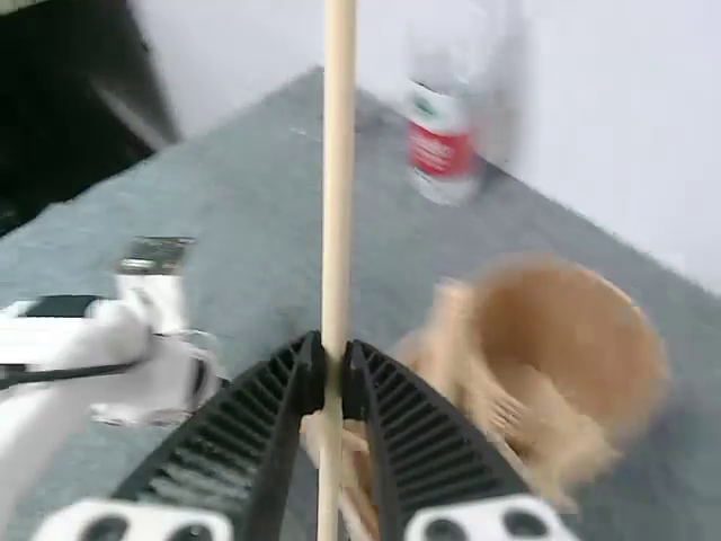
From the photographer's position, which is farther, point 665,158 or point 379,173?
point 379,173

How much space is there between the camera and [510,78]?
446 millimetres

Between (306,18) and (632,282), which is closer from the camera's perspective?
(632,282)

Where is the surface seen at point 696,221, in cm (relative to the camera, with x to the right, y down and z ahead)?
(26.1, -3.4, 39.4)

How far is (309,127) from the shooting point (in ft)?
1.97

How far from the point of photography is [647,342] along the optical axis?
0.684ft

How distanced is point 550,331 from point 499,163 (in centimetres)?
29.7

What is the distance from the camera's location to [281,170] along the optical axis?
0.56 m

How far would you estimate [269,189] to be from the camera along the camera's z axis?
540 millimetres

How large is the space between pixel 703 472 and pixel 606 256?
18.2 centimetres

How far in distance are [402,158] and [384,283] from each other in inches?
6.57

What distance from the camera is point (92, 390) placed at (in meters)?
0.23

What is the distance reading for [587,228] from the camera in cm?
46.3

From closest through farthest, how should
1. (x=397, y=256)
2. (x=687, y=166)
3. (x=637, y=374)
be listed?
(x=637, y=374) → (x=687, y=166) → (x=397, y=256)

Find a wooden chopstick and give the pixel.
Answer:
(338, 169)

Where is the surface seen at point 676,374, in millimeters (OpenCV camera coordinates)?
(231, 78, 371)

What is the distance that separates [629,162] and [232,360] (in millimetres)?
354

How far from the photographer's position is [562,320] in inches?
9.70
